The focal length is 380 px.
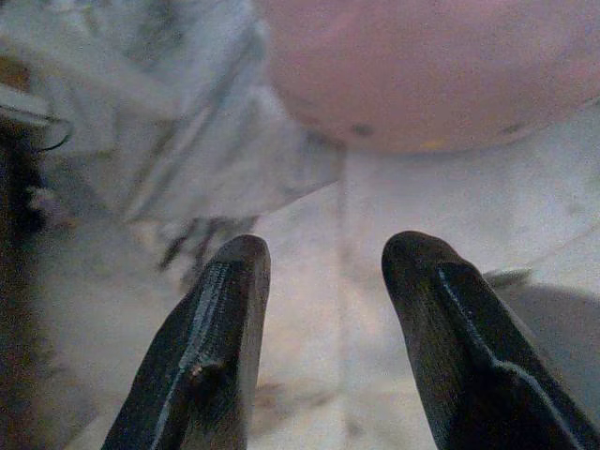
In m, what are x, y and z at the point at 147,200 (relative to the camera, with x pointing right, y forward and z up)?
(-0.315, 0.775, 0.049)

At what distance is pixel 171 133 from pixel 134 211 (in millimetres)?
180

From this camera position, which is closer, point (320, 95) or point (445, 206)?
point (320, 95)

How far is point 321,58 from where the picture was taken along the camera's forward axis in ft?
1.301

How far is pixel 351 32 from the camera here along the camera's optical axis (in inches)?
14.25

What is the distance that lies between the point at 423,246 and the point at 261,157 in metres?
0.617

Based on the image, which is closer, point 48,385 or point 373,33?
point 373,33

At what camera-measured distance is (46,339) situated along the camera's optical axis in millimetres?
859

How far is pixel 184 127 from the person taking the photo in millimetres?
739

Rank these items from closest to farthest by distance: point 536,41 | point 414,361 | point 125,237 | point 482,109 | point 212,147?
point 414,361 → point 536,41 → point 482,109 → point 212,147 → point 125,237

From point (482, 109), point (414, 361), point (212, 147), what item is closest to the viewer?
point (414, 361)

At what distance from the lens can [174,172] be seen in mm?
746

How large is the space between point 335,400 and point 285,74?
1.715 feet

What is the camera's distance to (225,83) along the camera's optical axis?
28.04 inches

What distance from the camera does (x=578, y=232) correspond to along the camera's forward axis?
0.588 meters

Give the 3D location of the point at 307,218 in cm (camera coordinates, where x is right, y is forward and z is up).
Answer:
(0.8, 66.0, 0.9)

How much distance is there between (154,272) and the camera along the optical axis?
0.775 m

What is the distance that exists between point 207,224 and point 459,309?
67.9cm

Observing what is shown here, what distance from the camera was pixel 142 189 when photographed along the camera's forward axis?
0.781 metres

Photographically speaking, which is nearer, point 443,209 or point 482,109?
point 482,109

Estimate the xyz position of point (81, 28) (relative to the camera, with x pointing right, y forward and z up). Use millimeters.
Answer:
(-477, 819, 421)

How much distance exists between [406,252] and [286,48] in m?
0.375

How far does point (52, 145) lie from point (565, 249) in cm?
101.0
